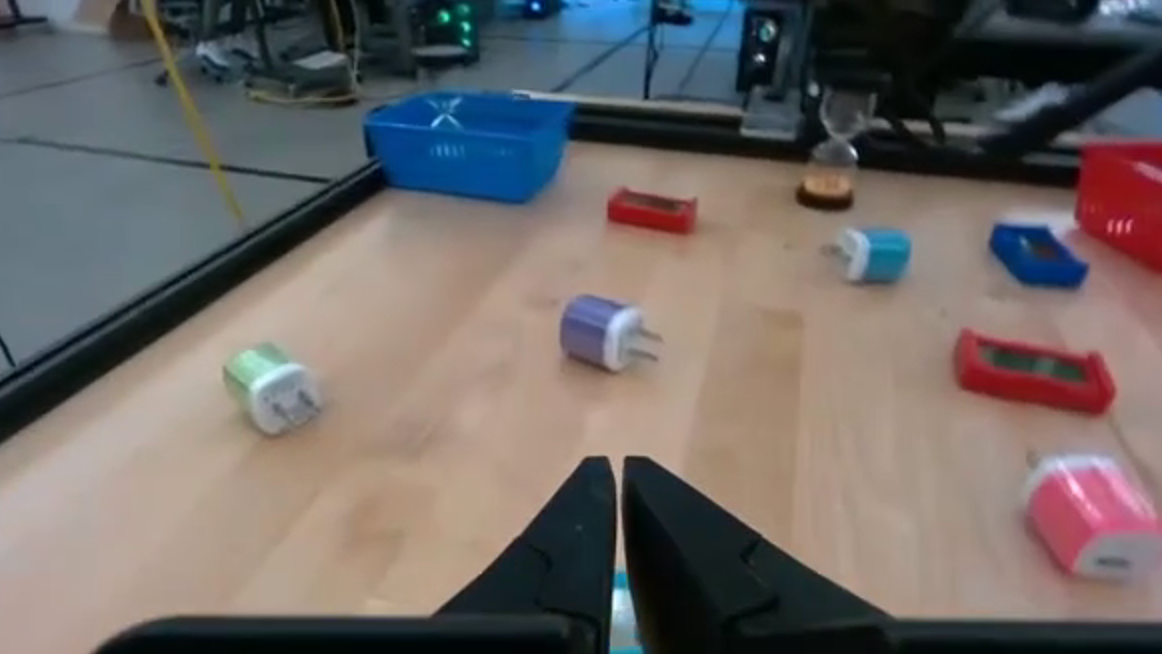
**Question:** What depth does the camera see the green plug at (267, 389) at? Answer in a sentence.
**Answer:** It's roughly 28.7 centimeters from the lens.

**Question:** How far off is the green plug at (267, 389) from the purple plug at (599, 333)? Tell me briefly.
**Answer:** Roughly 15.8 centimeters.

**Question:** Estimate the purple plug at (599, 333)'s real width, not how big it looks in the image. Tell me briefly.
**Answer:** Maybe 3.6 centimeters.

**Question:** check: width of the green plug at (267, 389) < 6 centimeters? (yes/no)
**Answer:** Yes.

